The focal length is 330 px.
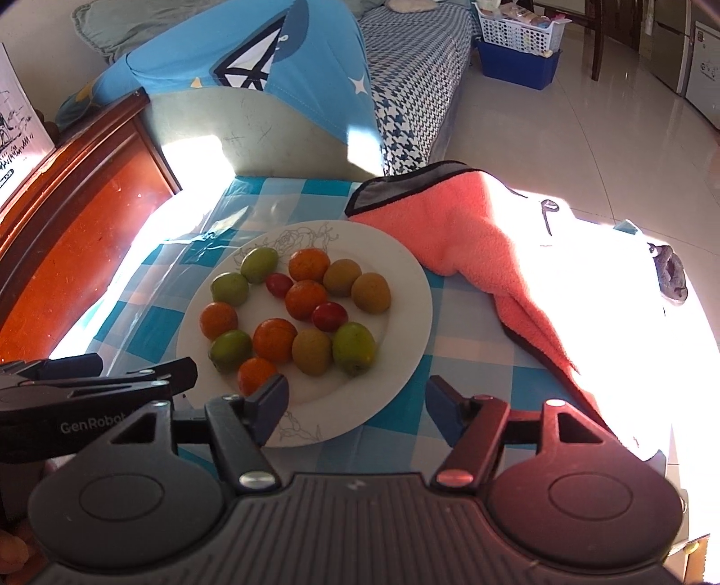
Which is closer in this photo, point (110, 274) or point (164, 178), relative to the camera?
point (110, 274)

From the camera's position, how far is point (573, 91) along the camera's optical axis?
3.866ft

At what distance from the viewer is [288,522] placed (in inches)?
1.77

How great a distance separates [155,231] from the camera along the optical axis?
1.290 feet

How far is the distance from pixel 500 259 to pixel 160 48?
17.17 inches

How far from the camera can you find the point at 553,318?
0.617 ft

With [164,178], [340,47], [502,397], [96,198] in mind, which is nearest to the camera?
[502,397]

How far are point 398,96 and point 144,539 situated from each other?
509 millimetres

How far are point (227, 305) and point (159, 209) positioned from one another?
288 millimetres

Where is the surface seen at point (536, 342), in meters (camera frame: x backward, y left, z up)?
(-0.200, -0.121, -0.027)

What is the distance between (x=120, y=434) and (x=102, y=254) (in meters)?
0.403

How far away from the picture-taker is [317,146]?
1.122ft

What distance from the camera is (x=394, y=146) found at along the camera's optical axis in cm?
41.9

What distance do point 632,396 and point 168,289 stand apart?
1.378ft

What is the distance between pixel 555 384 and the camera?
19.3cm

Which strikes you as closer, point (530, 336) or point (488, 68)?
point (530, 336)

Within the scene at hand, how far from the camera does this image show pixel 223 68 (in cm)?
27.5

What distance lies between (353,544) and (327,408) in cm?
16.4

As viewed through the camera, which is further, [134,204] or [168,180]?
[168,180]

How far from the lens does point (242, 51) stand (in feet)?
0.837

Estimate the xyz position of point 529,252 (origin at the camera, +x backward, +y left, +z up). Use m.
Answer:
(-0.212, -0.123, 0.035)

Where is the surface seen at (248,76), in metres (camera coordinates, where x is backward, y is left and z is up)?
(-0.280, 0.112, 0.237)

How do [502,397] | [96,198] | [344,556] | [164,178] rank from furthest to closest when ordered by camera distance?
[164,178], [96,198], [502,397], [344,556]
